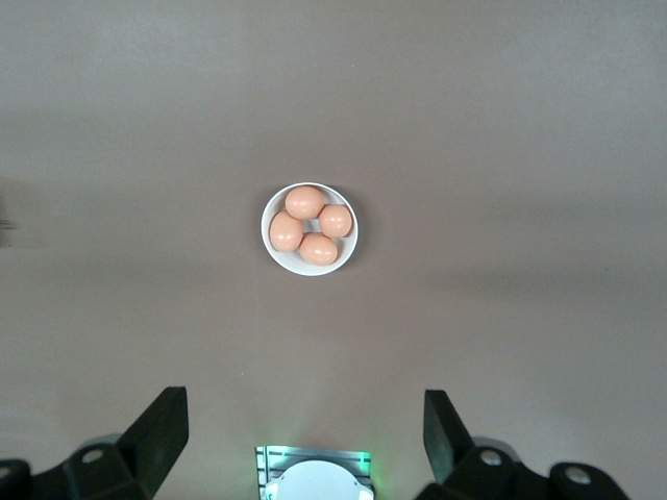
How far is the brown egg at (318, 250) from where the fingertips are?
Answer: 34.5 cm
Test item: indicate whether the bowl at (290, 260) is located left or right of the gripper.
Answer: left
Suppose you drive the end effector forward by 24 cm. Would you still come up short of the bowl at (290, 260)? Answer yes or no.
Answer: yes
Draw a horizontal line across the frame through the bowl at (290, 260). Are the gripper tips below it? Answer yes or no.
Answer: yes
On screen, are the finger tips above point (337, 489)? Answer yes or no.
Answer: yes
